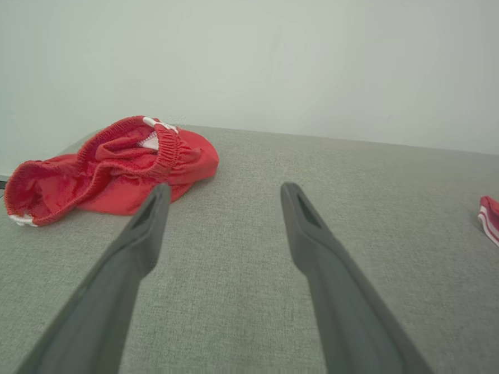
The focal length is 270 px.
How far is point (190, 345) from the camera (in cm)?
17.8
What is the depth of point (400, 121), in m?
0.587
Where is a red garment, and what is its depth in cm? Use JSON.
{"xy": [143, 154], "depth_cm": 27.0}
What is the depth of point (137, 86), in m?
0.630
